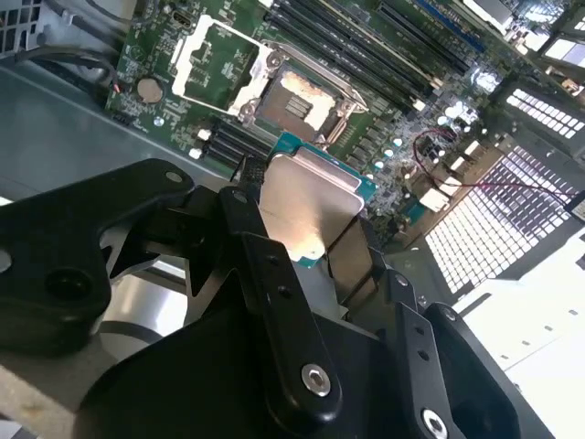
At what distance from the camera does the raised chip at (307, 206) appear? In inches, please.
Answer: 5.7 in.
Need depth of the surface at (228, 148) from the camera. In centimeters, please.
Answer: 32.9 cm.
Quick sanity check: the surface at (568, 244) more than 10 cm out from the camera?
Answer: Yep.
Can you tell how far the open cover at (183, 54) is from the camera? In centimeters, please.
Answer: 25.4 cm.
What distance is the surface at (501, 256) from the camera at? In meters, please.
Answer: 0.262 m.
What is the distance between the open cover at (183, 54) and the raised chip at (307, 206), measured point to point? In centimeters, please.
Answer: 17.8 cm.
